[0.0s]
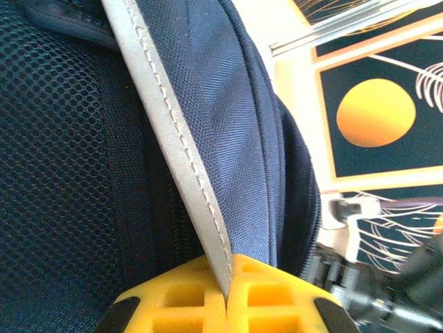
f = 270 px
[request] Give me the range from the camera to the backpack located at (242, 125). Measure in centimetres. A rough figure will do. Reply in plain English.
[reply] It's about 11 centimeters away.
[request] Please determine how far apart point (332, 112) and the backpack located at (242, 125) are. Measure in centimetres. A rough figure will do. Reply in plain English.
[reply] Just about 74 centimeters.
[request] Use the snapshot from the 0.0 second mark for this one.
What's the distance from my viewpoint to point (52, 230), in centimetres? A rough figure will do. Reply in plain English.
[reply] Close to 9 centimeters.
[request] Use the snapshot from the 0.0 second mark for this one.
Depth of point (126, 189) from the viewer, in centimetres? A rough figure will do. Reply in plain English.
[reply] About 9 centimeters from the camera.
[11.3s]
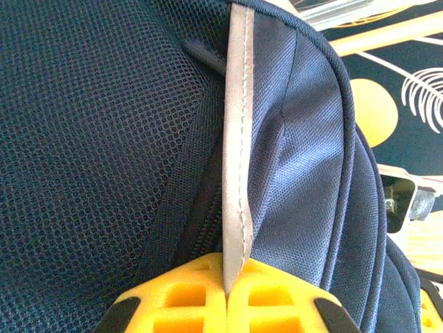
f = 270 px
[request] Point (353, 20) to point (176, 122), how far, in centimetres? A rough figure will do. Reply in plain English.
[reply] approx 73 centimeters
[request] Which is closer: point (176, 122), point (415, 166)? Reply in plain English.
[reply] It's point (176, 122).
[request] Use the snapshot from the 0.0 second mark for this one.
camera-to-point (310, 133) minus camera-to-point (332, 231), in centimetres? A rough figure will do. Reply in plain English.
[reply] Looks like 51 centimeters.
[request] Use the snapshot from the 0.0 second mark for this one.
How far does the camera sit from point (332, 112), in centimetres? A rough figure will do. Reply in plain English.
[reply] It's roughly 77 centimeters from the lens.
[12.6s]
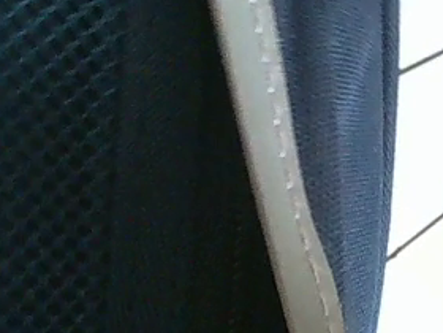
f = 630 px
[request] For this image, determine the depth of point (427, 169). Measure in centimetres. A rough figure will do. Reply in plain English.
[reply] Point (427, 169) sits about 38 centimeters away.
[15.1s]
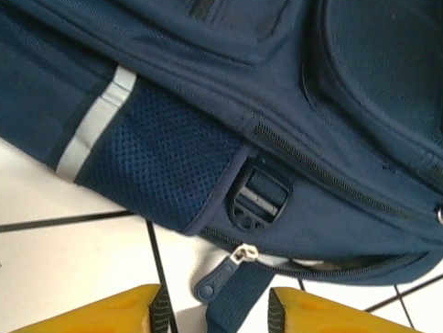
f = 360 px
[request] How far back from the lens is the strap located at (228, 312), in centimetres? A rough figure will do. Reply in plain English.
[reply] I'd say 21 centimeters.
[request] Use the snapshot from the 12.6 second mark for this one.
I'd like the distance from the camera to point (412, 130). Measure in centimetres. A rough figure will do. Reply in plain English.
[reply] It's roughly 36 centimeters from the lens.
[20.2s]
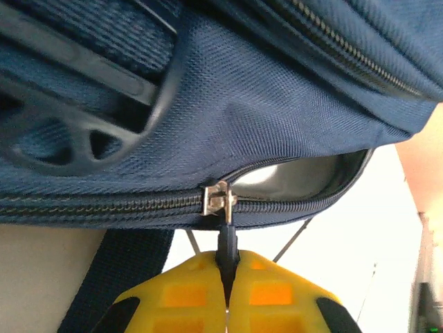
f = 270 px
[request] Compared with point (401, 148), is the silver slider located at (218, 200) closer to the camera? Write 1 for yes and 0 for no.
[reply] 1
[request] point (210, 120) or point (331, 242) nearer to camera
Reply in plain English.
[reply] Point (210, 120) is closest.
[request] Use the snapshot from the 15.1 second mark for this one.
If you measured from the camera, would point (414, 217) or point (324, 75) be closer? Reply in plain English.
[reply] That would be point (324, 75).
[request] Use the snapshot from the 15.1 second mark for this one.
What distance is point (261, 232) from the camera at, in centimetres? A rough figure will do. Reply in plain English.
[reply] 21 centimeters or so.
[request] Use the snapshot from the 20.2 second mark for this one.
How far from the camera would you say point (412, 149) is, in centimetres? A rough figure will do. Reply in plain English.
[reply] It's 54 centimeters away.
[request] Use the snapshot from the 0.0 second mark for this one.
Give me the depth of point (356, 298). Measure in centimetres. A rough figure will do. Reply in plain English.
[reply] Close to 27 centimeters.
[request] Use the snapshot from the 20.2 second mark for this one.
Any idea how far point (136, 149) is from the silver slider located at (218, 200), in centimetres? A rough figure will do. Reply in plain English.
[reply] roughly 3 centimeters
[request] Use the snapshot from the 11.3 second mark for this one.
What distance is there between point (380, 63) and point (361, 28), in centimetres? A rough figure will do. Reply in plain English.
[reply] My estimate is 10 centimeters.
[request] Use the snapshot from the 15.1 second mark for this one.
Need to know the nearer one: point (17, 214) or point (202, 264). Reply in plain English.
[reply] Should be point (17, 214).
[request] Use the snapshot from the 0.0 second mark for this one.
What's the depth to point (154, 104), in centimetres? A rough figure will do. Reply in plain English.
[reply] 7 centimeters.
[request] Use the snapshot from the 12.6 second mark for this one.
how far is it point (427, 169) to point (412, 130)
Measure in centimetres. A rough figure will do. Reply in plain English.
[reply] approx 3 centimeters
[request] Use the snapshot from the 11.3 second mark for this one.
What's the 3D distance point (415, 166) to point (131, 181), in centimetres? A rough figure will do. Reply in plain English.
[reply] I get 72 centimeters.
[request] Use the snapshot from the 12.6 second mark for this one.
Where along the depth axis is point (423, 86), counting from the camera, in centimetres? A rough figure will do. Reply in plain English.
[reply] 37 centimeters from the camera.
